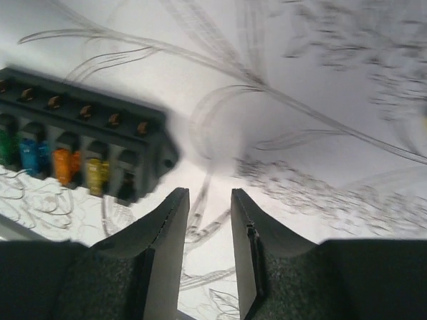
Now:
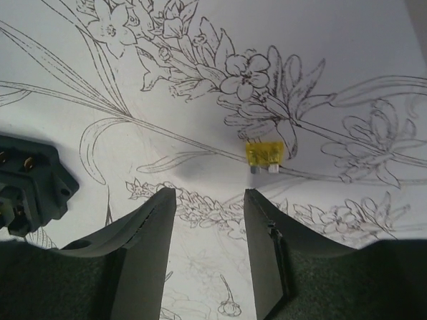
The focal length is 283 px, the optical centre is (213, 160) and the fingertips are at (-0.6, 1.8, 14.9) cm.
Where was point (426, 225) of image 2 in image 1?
out of view
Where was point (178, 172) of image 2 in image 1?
[298, 152]
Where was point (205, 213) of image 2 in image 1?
[313, 199]
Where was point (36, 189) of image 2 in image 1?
[146, 156]
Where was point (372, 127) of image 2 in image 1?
out of view
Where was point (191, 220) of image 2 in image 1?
[296, 205]
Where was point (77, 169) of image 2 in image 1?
[183, 139]
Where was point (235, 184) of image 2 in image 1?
[358, 169]
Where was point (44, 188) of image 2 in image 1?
[152, 157]
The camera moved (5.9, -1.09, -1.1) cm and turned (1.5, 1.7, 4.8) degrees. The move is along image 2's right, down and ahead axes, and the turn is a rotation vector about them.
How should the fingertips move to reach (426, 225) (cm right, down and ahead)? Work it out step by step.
In image 1: out of view, so can't triangulate
Depth by eye ≈ 15.9 cm
Right of the camera ≈ 12.2 cm
Down from the camera ≈ 3.7 cm
From the fingertips = (right, down, depth) - fingertips = (12.2, 3.7, 15.9) - (-0.6, 1.8, 14.9) = (12.8, 1.9, 1.0) cm
Between the fingers? no
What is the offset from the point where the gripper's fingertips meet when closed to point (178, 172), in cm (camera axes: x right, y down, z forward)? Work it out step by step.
In image 1: (298, 152)
Lens distortion: small
Without the rotation = (298, 152) rotated by (-1.5, -1.7, -4.8) degrees = (288, 153)
Disparity in x = 288 - 178 = 110 px
Pixels from centre = 288 - 213 = 75 px
Depth = (focal length * move right - pixels from centre * move ahead) / disparity = (283 * 5.9 - 75 * (-1.1)) / 110 = (1669.7 - (-82.5)) / 110 = 1752.2 / 110 = 15.9 cm
Right of the camera = (x - centre x) * depth / focal length = (178 - 213) * 15.9 / 283 = -2.0 cm
Down from the camera = (y - centre y) * depth / focal length = (172 - 160) * 15.9 / 283 = 0.7 cm
From the fingertips = (right, down, depth) - fingertips = (-2.0, 0.7, 15.9) - (-0.6, 1.8, 14.9) = (-1.4, -1.1, 1.0) cm
Between the fingers? maybe
